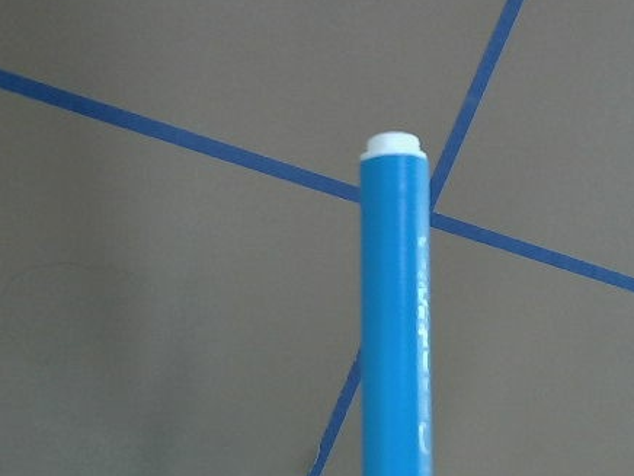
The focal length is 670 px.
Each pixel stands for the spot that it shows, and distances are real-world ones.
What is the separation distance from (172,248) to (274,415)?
14.0 centimetres

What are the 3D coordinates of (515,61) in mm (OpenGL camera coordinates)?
(122, 108, -410)

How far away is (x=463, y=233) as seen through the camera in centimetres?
44.2

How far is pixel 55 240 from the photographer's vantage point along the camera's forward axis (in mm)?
400

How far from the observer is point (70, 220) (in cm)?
39.8

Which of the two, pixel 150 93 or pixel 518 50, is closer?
pixel 150 93

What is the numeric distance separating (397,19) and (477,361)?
24.2 cm

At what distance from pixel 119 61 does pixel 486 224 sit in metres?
0.248

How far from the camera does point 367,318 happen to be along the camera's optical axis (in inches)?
5.70

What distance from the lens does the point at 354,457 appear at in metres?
0.486

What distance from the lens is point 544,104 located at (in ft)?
1.386

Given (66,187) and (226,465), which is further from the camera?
(226,465)

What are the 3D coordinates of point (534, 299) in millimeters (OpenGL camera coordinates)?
(153, -43, -468)

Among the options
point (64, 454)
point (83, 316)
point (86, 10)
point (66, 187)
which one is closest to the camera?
point (86, 10)

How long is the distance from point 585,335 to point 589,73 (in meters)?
0.189

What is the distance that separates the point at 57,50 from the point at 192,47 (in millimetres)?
72

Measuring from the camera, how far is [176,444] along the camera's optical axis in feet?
1.503

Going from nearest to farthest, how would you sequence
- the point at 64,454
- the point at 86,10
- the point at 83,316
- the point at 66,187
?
1. the point at 86,10
2. the point at 66,187
3. the point at 83,316
4. the point at 64,454

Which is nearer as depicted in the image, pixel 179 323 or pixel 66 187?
pixel 66 187

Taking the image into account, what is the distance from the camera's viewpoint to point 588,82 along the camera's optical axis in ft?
1.386

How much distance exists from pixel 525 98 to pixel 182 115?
211 millimetres

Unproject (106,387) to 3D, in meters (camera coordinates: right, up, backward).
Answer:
(-0.135, -0.097, -0.436)

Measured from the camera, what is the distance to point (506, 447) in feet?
1.662
